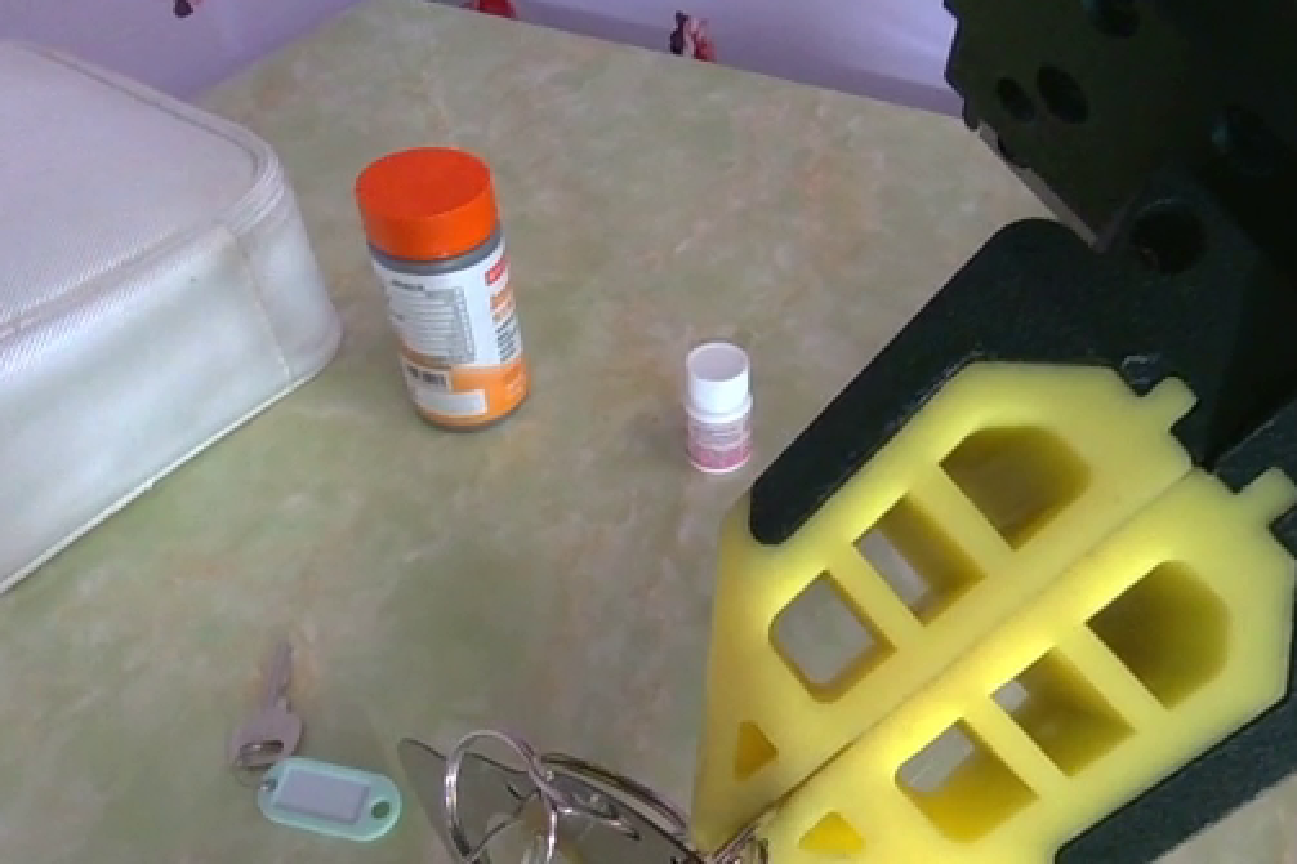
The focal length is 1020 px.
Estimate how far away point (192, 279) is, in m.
0.40
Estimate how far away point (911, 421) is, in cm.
9.2
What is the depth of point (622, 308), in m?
0.52
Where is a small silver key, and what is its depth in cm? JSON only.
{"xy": [269, 733], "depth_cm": 35.1}
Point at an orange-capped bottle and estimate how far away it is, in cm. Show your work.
Location: (424, 197)
Opposite edges: (414, 151), (483, 424)
Size in pixels = √((483 - 414)² + (424 - 151)²) = 282 px
True size ≈ 11.3 cm
Distance from the camera = focal length × true size / size in pixels = 1020 × 11.3 / 282 = 40.9 cm
